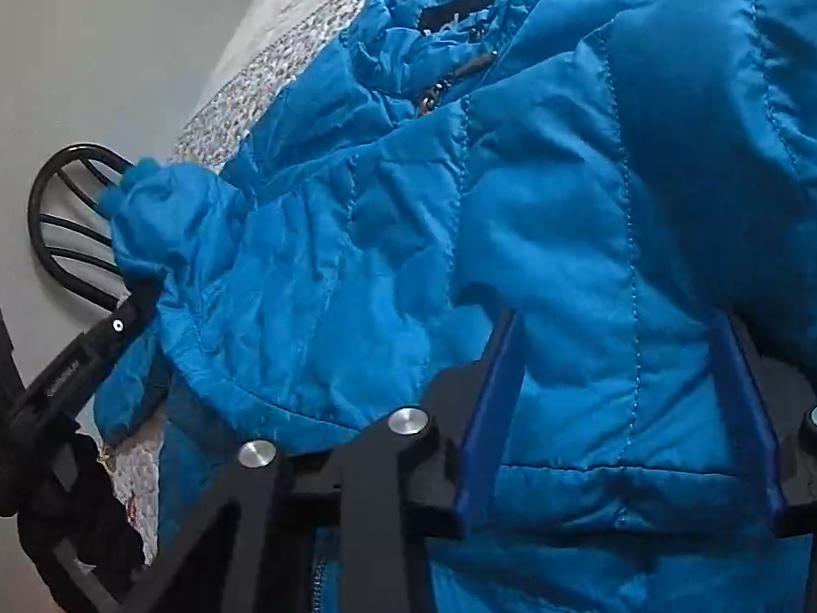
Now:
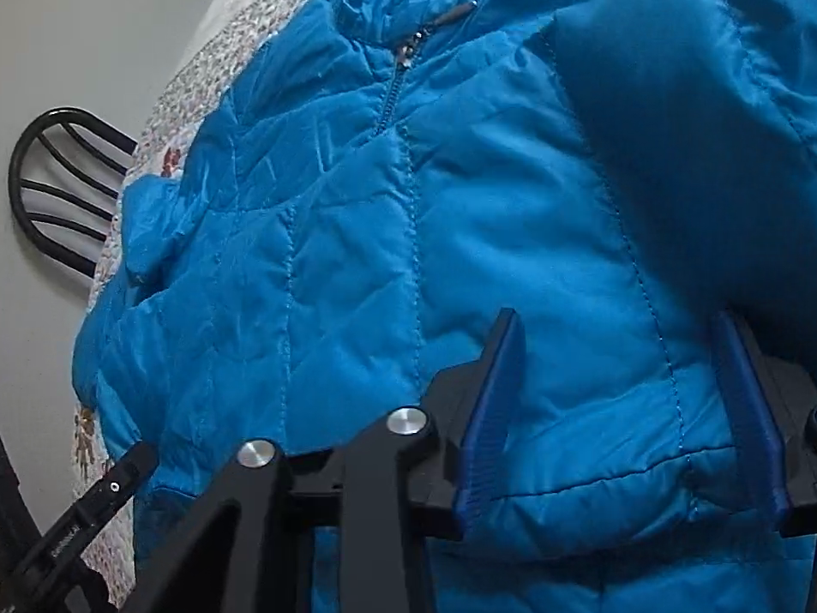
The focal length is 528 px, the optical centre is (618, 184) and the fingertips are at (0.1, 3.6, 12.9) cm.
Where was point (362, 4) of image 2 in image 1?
[380, 52]
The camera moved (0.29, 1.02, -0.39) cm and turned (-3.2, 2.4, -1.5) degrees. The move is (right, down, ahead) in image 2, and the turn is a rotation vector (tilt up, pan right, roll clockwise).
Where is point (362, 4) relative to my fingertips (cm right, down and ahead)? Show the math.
Match in image 1: (380, 52)
Lens distortion: too large to triangulate
Estimated depth ≈ 27.2 cm
Right of the camera ≈ -15.2 cm
Down from the camera ≈ -10.6 cm
From the fingertips = (right, down, depth) − fingertips = (-15.2, -10.6, 27.2) − (0.1, 3.6, 12.9) = (-15.3, -14.2, 14.3) cm
Would the fingertips close on that exact spot? no
